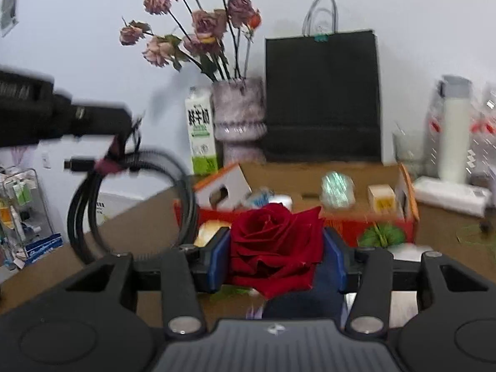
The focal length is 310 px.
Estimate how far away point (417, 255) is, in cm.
30.4
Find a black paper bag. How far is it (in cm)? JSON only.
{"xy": [322, 97], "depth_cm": 64.5}
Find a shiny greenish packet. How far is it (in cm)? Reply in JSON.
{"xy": [337, 188], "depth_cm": 51.4}
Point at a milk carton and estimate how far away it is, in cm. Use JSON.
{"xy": [201, 136], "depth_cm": 79.2}
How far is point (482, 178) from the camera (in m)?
0.60
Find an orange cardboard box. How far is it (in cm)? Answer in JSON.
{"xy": [349, 221], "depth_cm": 35.8}
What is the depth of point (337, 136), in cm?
65.1
